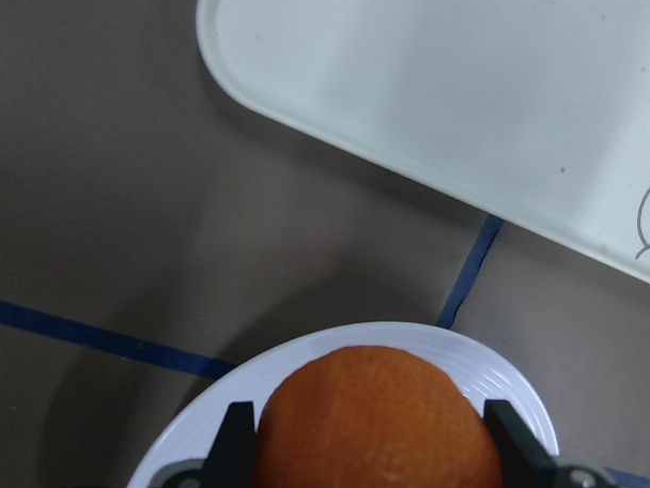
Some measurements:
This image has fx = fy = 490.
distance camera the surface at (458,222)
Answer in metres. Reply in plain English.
About 0.244 m from the camera.

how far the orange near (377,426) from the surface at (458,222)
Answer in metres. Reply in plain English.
Best guess: 0.142 m.

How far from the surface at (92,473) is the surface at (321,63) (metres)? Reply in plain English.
Straight line: 0.210 m.

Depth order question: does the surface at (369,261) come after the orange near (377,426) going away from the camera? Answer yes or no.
Yes.

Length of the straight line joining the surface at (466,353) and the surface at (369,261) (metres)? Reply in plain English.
Close to 0.062 m.

